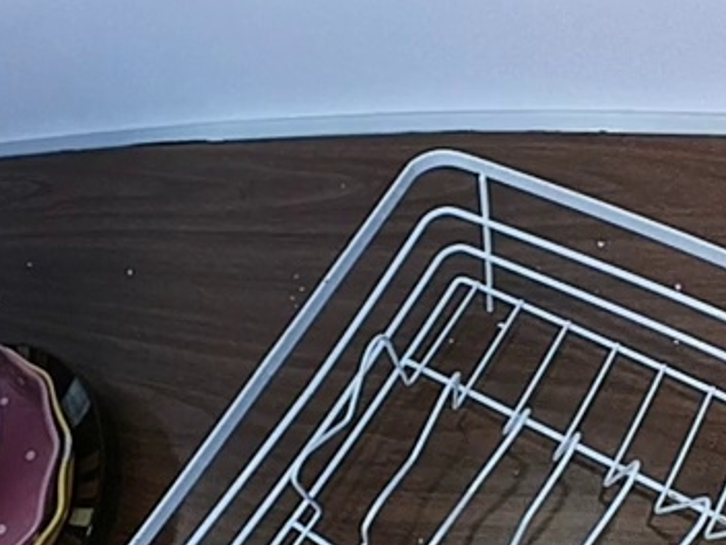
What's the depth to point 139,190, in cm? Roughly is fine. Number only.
56

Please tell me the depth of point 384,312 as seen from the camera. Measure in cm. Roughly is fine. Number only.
44

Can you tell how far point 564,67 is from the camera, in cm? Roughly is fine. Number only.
48

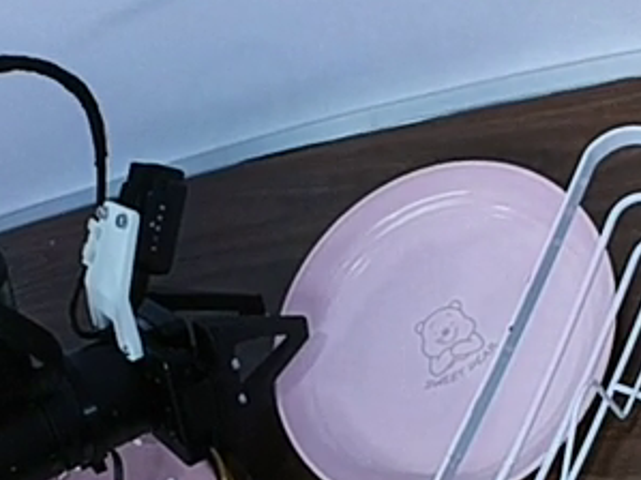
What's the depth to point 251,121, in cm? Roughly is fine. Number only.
57

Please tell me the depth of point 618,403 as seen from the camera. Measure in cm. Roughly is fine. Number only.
33

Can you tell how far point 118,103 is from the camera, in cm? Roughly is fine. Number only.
58

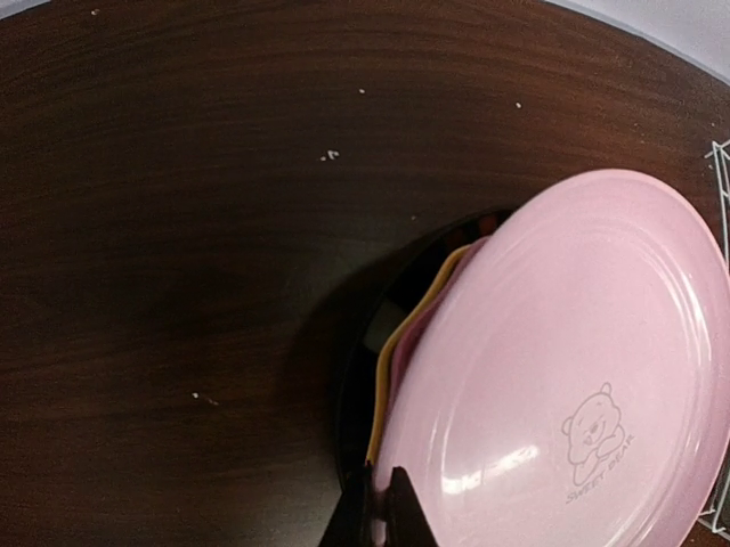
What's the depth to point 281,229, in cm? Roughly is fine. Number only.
19

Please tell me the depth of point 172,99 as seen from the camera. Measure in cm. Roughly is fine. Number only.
18

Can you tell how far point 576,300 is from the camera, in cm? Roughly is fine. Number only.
12

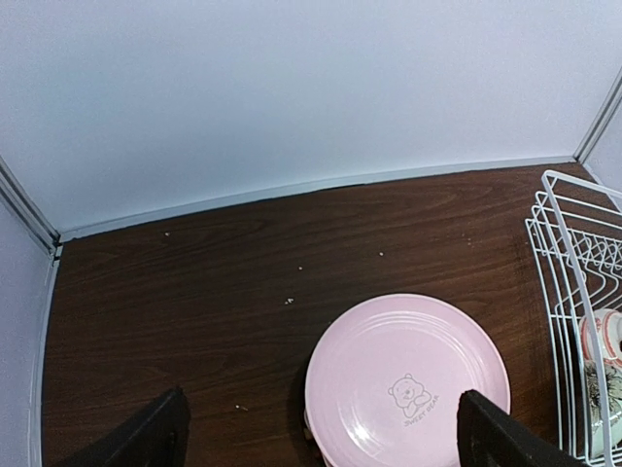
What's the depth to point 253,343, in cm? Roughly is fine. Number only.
36

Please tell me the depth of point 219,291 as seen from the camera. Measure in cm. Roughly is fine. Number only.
40

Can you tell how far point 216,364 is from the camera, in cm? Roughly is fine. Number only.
34

